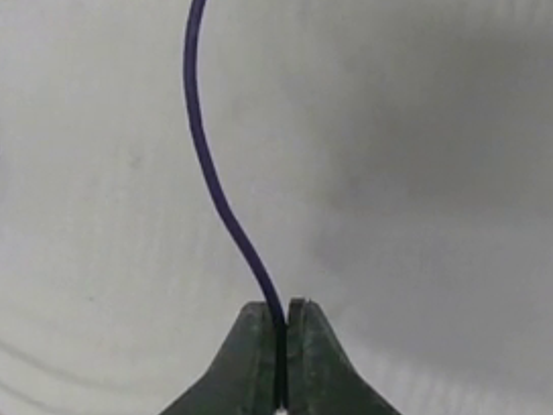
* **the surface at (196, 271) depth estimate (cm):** 18.6
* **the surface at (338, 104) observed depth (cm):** 16.5
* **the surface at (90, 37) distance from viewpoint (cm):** 18.0
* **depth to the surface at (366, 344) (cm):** 17.7
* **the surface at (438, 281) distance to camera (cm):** 16.8
